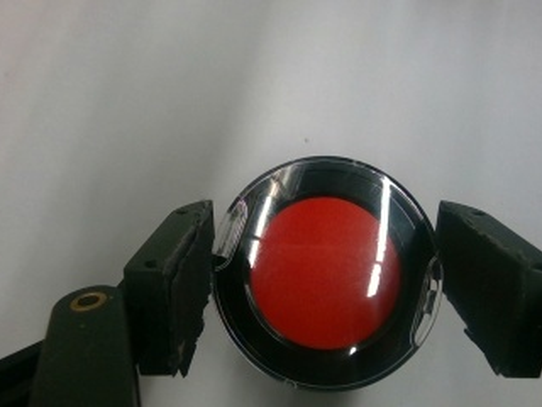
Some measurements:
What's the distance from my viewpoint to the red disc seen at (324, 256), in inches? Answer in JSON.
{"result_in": 3.5}
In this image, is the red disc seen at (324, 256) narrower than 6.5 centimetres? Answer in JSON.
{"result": true}
